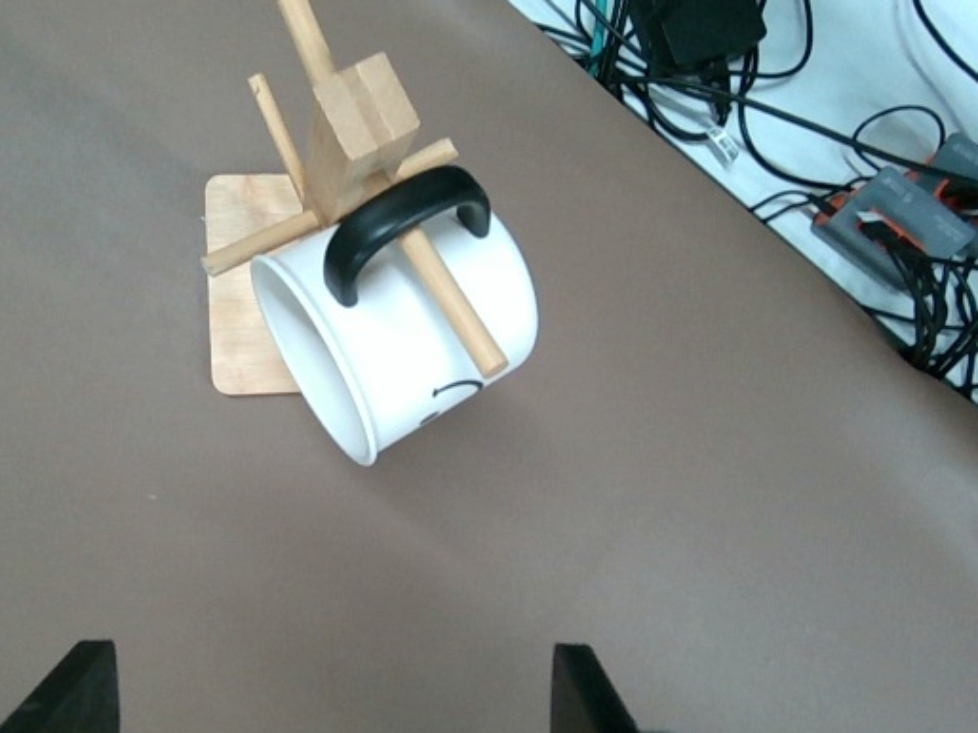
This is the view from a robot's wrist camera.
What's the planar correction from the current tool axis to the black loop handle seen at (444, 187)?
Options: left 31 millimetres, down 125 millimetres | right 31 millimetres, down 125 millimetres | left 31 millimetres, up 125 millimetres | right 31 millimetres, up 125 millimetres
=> right 31 millimetres, up 125 millimetres
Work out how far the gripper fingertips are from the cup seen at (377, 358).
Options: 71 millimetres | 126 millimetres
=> 126 millimetres
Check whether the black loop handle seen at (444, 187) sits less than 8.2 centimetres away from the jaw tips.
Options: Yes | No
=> No
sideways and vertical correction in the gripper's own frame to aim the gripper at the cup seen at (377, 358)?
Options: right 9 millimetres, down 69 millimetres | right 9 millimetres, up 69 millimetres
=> right 9 millimetres, up 69 millimetres
